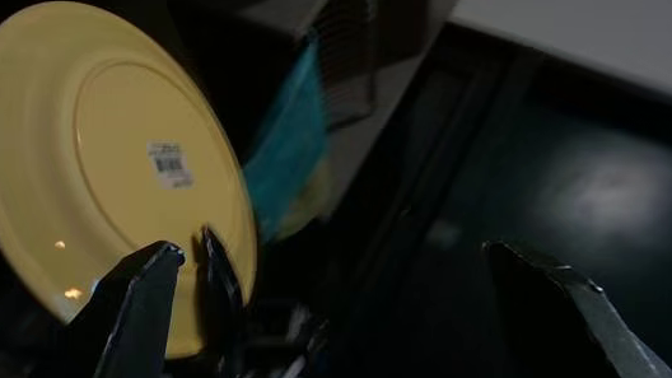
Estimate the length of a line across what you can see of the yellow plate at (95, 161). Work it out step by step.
Actual span ≈ 19.5 cm
Edges: (14, 16), (200, 346)
Apparent span = √((200 − 14)² + (346 − 16)²) = 379 px
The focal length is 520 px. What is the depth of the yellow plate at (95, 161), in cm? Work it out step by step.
Distance = focal length × actual span / apparent span = 520 × 19.5 / 379 = 26.8 cm
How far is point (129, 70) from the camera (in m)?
0.33
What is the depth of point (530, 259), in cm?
9.6
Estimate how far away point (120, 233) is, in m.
0.26
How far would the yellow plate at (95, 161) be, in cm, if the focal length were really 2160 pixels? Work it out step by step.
Distance = focal length × actual span / apparent span = 2160 × 19.5 / 379 = 111.1 cm
